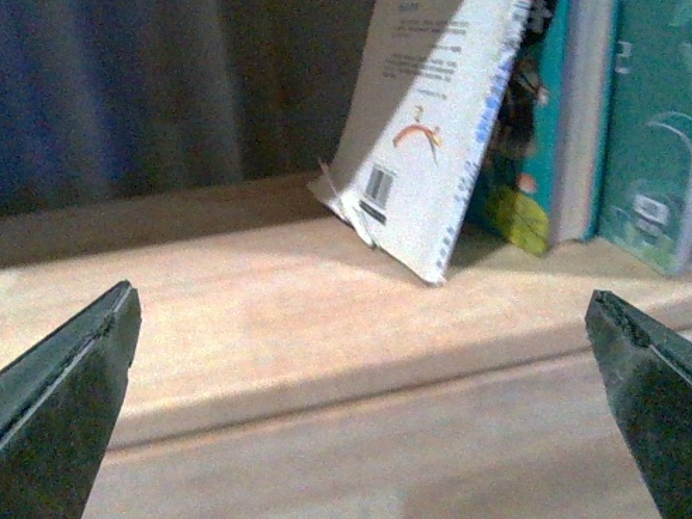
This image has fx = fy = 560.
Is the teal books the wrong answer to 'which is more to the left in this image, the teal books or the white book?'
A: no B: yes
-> B: yes
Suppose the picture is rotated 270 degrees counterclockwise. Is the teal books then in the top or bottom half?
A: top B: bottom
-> B: bottom
